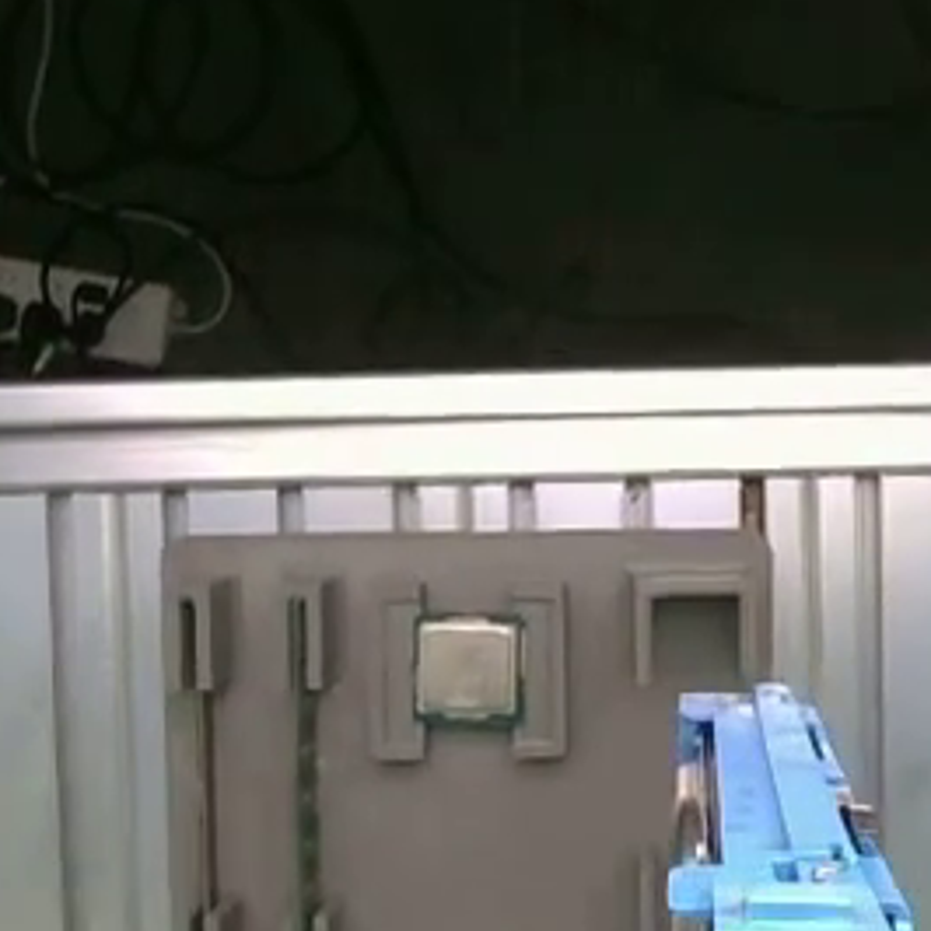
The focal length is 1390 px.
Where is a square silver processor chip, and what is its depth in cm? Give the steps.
Position in the image: (470, 656)
Edges: (469, 617), (469, 722)
Span in the image = 722 - 617 = 105 px
Real span ~ 3.5 cm
Depth = focal length * real span / span in the image = 1390 * 3.5 / 105 = 46.3 cm
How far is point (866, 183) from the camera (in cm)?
126.1
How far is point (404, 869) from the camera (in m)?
0.47
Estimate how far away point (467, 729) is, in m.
0.47
